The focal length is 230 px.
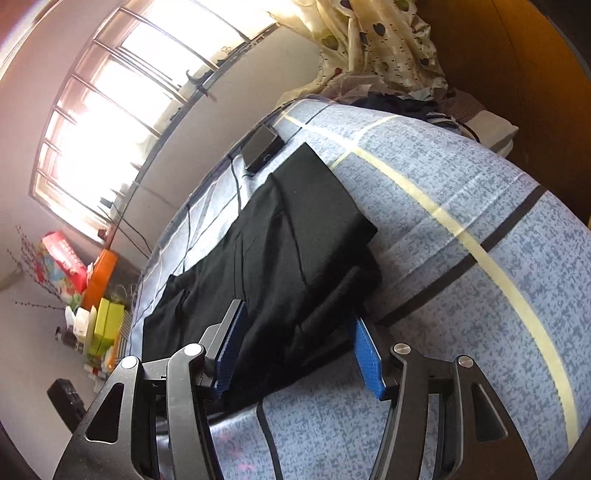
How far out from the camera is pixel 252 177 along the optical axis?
1.118 feet

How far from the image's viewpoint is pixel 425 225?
117 millimetres

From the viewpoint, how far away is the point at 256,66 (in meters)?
0.517

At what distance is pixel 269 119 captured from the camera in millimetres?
456

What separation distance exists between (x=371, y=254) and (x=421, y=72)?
781 mm

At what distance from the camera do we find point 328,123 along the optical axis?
262 mm

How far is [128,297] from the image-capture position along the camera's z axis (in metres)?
0.724

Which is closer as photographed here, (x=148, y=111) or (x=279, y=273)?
(x=279, y=273)

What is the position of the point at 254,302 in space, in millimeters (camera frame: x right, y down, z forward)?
(-28, 38, 154)

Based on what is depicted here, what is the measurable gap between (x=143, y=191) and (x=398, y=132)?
0.810 metres

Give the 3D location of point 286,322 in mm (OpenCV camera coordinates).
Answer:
(-4, 42, 125)

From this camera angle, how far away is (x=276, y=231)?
171 mm

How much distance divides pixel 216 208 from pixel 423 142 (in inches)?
14.39

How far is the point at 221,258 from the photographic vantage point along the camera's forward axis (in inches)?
9.65

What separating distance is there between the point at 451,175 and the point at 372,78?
18.00 inches

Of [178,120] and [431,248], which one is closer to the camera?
[431,248]

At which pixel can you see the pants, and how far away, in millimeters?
[288,259], 147 millimeters

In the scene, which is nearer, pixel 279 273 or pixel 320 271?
pixel 320 271
